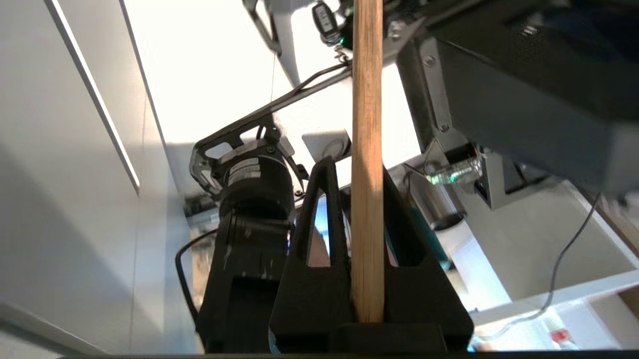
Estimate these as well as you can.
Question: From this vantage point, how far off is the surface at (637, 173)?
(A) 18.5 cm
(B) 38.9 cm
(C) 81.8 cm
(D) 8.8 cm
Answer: A

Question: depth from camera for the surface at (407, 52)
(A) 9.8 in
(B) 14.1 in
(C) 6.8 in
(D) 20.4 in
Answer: B

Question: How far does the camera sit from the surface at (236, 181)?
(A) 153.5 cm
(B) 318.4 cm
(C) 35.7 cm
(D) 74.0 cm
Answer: C

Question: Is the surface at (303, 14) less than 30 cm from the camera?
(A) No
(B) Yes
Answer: A

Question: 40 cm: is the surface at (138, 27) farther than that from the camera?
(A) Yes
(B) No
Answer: A

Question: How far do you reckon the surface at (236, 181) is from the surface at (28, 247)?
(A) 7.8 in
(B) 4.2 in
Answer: A

